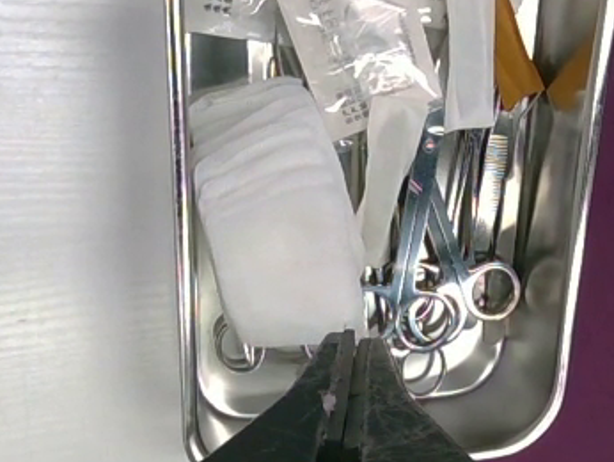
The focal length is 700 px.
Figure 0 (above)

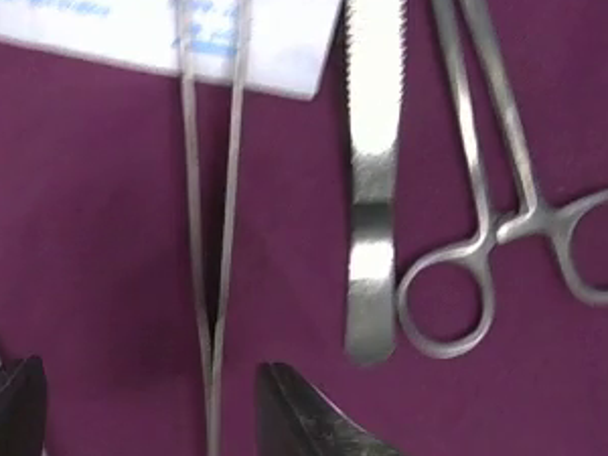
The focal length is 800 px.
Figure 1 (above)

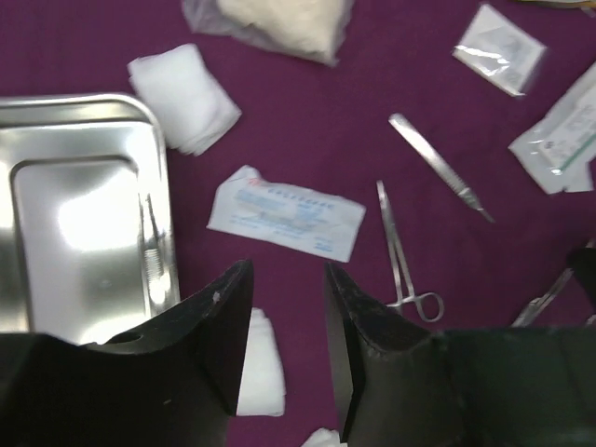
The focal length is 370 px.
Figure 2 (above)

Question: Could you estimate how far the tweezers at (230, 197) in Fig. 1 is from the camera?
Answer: Depth: 162 millimeters.

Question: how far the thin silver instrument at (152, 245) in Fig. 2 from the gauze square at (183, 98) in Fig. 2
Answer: approx 113 millimeters

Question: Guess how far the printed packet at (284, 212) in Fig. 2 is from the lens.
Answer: It's about 281 millimeters away.

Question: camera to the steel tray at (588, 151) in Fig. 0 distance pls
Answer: I'd say 259 millimeters.

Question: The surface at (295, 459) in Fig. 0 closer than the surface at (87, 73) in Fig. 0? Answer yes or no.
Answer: yes

